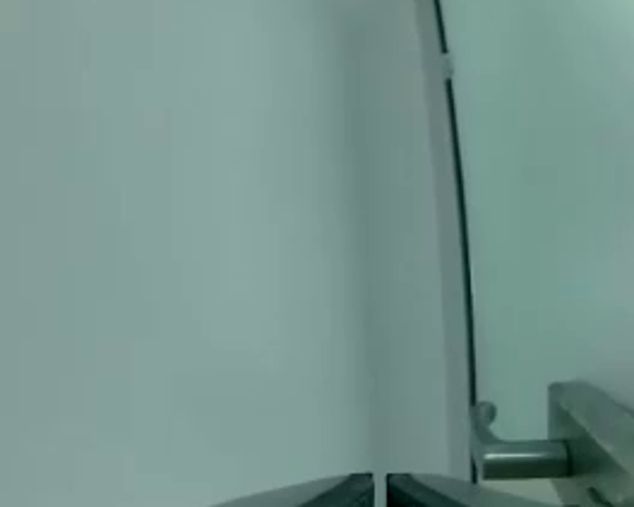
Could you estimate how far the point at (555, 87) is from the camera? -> About 0.795 m
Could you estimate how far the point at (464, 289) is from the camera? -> About 0.892 m
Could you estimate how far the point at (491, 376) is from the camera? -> About 0.846 m
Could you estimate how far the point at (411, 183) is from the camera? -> About 0.990 m
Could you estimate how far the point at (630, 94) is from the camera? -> About 0.679 m
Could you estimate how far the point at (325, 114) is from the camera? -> About 0.939 m
